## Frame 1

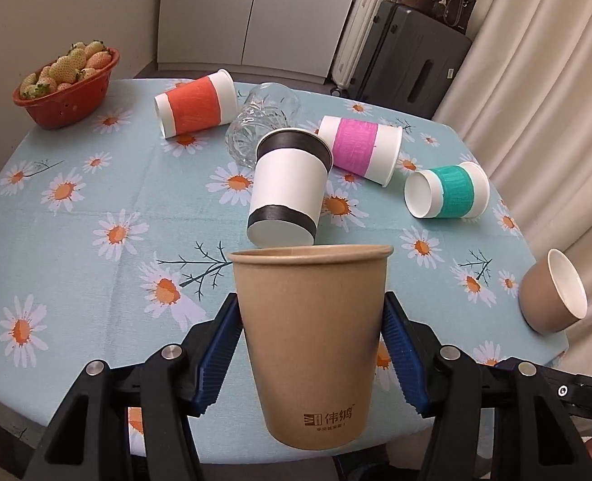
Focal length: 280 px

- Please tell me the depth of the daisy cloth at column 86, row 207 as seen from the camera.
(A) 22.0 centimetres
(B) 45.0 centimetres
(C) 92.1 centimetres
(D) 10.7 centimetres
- A
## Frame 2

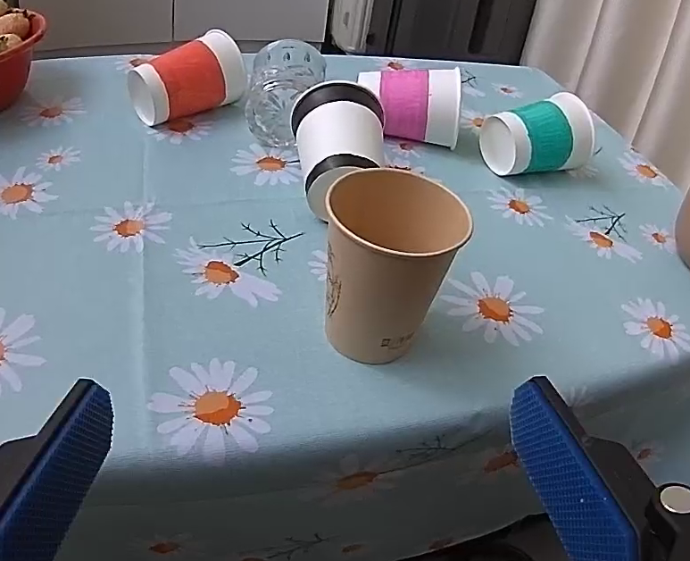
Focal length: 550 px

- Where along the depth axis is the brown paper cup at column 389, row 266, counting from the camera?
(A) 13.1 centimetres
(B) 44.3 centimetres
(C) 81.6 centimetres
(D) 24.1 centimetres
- D
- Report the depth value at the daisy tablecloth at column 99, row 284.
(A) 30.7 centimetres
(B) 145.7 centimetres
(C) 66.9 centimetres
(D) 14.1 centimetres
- A
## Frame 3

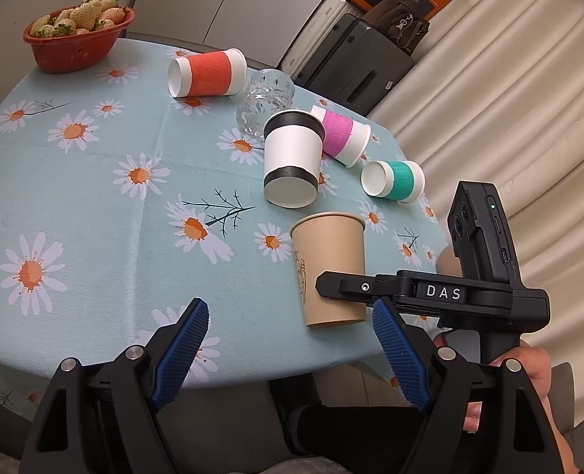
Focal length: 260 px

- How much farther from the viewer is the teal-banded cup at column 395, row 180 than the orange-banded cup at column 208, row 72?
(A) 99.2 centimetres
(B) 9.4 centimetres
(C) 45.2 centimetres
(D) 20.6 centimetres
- B
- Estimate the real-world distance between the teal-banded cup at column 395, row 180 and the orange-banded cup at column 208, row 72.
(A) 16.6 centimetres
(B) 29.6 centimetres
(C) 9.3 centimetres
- B
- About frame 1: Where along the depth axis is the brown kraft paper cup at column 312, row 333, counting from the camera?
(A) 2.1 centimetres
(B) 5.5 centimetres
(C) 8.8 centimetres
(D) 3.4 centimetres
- C
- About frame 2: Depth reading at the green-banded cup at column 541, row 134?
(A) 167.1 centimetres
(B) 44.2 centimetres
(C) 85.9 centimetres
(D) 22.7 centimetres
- B
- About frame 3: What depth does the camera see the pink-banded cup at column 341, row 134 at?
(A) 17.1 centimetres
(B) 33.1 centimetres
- B
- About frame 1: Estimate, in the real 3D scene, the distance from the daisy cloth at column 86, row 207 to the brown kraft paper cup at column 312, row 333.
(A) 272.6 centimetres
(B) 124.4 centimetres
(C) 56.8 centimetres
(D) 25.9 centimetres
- D
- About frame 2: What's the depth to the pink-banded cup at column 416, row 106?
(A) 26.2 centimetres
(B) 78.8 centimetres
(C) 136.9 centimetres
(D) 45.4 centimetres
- D
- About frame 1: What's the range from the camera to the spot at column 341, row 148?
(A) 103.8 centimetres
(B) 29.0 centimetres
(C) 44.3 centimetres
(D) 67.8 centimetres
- B
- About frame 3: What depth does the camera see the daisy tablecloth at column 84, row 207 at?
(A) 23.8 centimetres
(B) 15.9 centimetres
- B
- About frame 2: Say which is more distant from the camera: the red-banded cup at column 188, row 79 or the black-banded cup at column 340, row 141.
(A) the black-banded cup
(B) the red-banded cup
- B
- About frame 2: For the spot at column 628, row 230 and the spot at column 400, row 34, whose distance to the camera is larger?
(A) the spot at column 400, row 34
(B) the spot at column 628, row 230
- A
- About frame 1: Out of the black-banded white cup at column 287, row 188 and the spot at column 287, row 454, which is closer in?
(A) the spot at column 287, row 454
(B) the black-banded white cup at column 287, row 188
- A
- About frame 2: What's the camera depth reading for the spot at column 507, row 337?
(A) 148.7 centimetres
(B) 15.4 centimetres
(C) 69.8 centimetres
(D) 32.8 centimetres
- D
